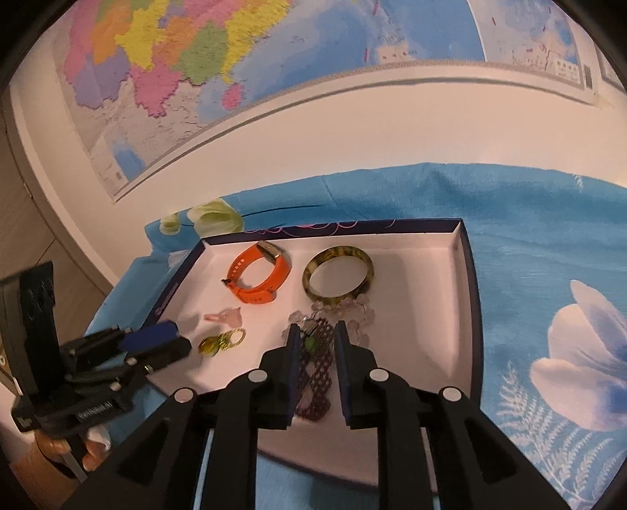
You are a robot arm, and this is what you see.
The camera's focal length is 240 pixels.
**Question:** depth of pixel column 219, row 114
In cm, please. Round it. Format: JSON
**Answer:** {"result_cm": 24}

**Question:** depth of pixel column 398, row 377
In cm, please. Round it. Format: JSON
**Answer:** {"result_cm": 7}

**Question:** depth of pixel column 325, row 128
In cm, please. Round it. Format: JSON
**Answer:** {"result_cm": 23}

**Question:** depth of pixel column 189, row 193
In cm, please. Round it. Format: JSON
**Answer:** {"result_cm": 36}

**Question:** depth of pixel column 169, row 374
In cm, please. Round it. Format: JSON
**Answer:** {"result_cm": 19}

**Question:** depth of pixel column 261, row 279
In cm, please. Round it. Format: JSON
**Answer:** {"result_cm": 24}

**Question:** Work out how far pixel column 401, row 237 is from the camera's viewpoint. In cm, please. Round it. Format: JSON
**Answer:** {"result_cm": 19}

**Question:** Give an estimate of the distance between pixel column 219, row 114 and pixel column 325, row 128. In cm, please. Round it. Format: JSON
**Answer:** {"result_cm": 14}

